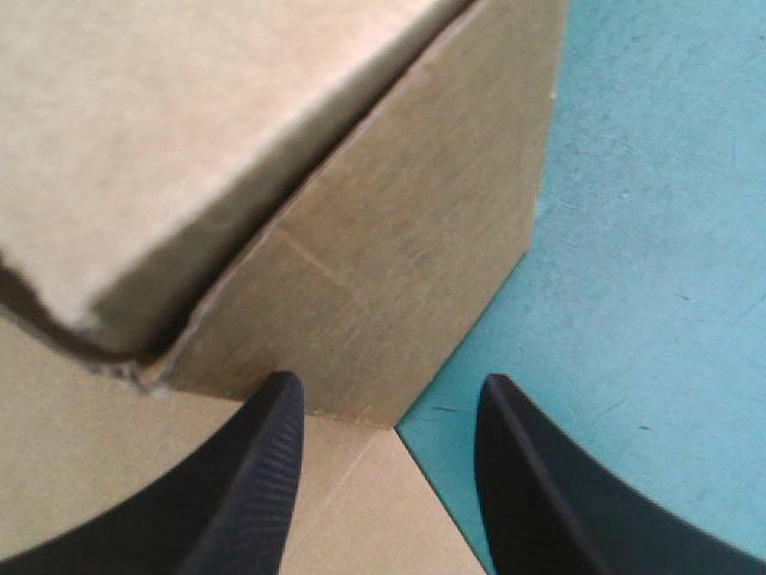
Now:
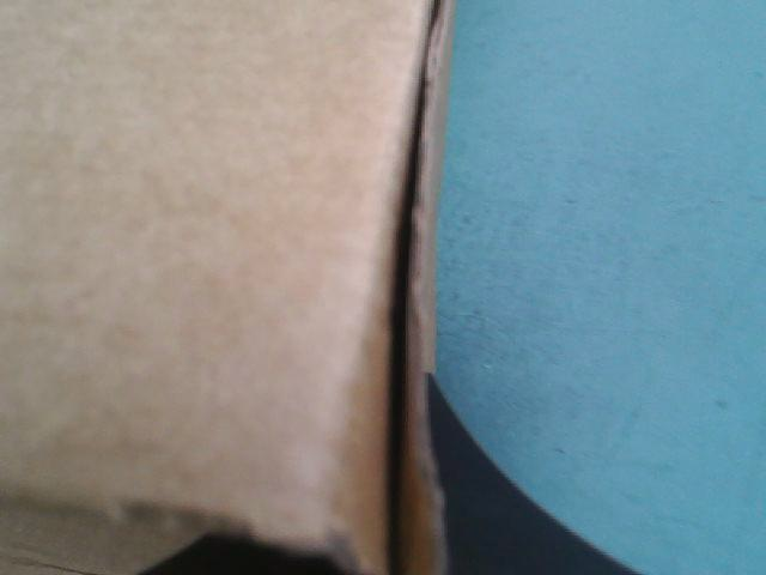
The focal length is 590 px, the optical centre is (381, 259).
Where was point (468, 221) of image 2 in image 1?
[641, 41]
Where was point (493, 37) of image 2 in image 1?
out of view
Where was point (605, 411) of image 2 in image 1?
[737, 267]
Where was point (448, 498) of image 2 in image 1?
on the gripper
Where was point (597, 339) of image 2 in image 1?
[753, 193]
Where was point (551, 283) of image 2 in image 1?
[717, 124]
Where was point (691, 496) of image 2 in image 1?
out of view
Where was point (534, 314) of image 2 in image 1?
[687, 153]
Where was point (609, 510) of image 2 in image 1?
[711, 363]
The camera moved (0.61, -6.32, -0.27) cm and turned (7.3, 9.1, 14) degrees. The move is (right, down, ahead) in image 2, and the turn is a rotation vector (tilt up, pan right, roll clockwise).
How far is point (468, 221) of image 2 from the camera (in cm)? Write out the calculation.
Match in image 1: (641, 41)
Lens distortion: small
Corrected for the turn = (641, 41) rotated by (-7.3, -9.1, -14) degrees = (483, 90)
Disparity in y = 90 − 221 = -131 px
Pixels from centre = 90 − 259 = -169 px
Depth = (focal length × move down − pixels from centre × move ahead) ÷ disparity = (590 × (-6.32) − (-169) × (-0.27)) ÷ (-131) = (-3728.8 − 45.63) ÷ (-131) = -3774.43 ÷ (-131) = 28.8 cm
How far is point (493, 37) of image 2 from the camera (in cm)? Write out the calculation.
Match in image 1: out of view, so can't triangulate
Depth ≈ 32.7 cm
